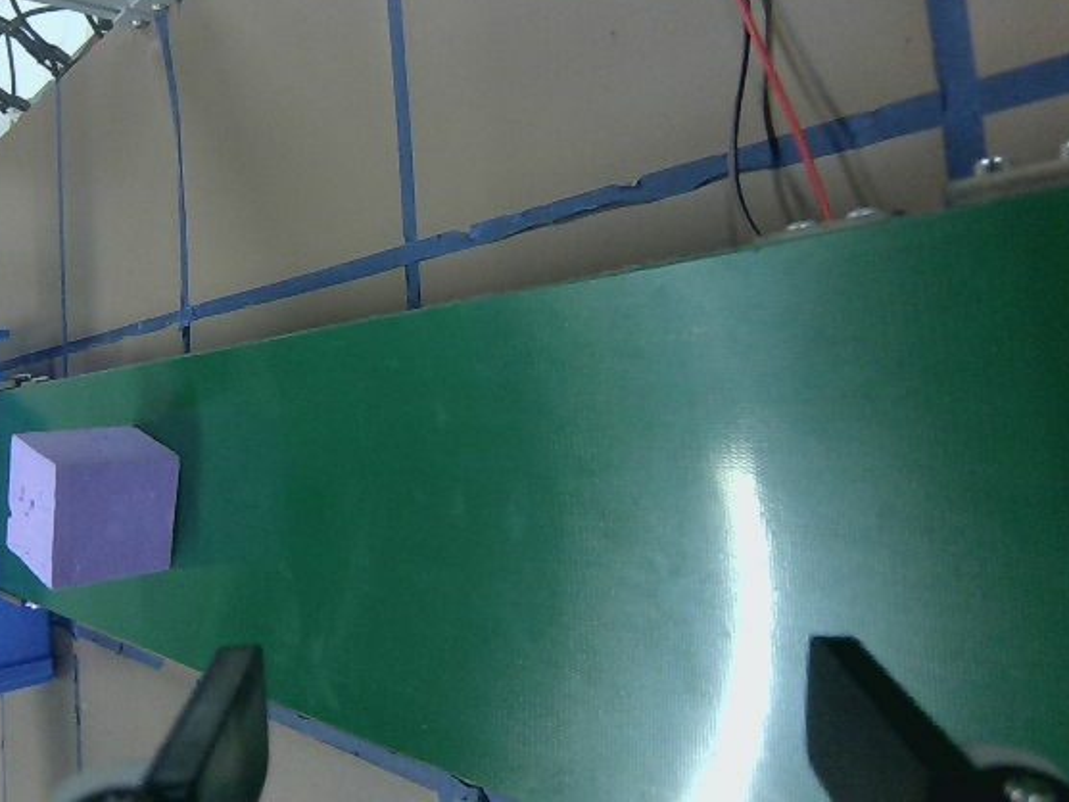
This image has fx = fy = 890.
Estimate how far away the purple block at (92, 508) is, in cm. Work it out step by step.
Real span ~ 7.9 cm
Opposite edges: (92, 428), (92, 582)
Span in pixels = 582 - 428 = 154 px
Distance = focal length * real span / span in pixels = 890 * 7.9 / 154 = 45.7 cm
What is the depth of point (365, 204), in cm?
43.9
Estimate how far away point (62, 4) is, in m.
0.58
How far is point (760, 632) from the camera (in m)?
0.20
